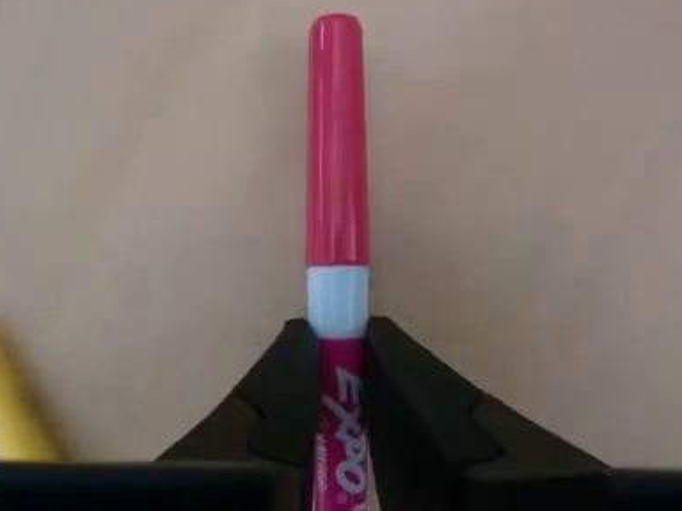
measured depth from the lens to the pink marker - 10.5 cm.
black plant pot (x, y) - Not in the image.
